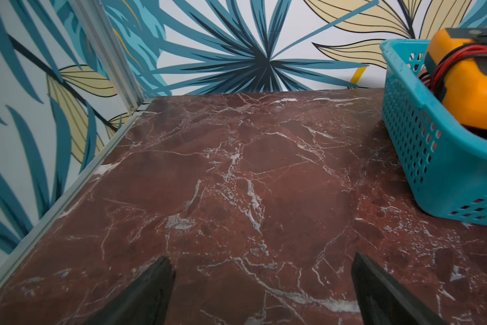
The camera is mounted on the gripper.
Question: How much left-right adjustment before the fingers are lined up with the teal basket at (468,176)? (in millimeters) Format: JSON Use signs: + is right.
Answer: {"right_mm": 155}

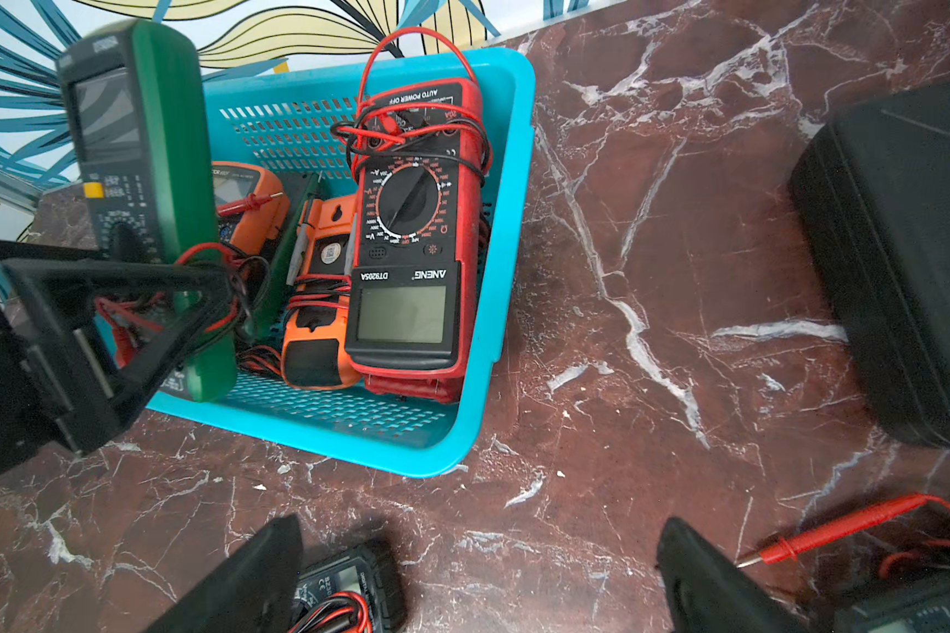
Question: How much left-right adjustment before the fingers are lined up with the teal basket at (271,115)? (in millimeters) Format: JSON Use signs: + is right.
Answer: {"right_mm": -188}

